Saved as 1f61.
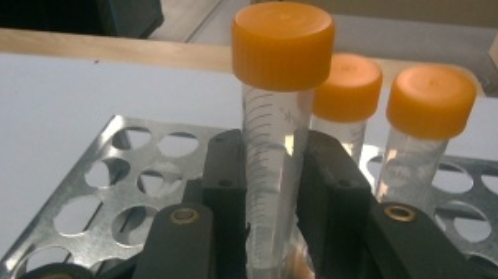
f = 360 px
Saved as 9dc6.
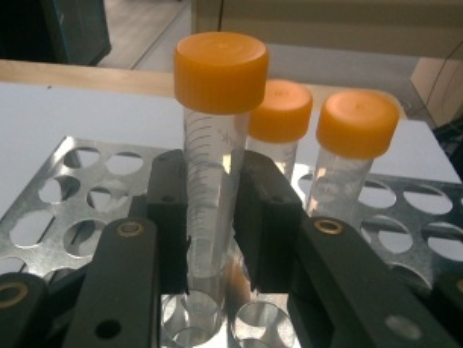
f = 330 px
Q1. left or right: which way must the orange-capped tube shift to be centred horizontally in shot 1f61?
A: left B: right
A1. A: left

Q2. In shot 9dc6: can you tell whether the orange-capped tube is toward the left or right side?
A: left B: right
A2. B: right

